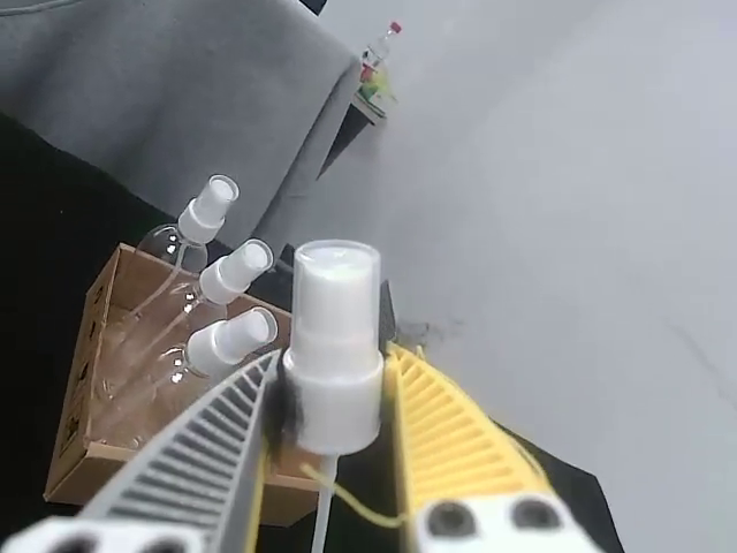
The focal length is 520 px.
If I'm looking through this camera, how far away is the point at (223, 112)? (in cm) approx. 64.4 centimeters
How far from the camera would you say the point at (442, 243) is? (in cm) approx. 141.6 centimeters
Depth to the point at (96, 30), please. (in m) approx. 0.556 meters
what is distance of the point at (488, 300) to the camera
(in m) approx. 1.218 meters
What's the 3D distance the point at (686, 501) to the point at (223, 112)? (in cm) approx. 86.3 centimeters
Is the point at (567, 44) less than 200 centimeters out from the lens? yes
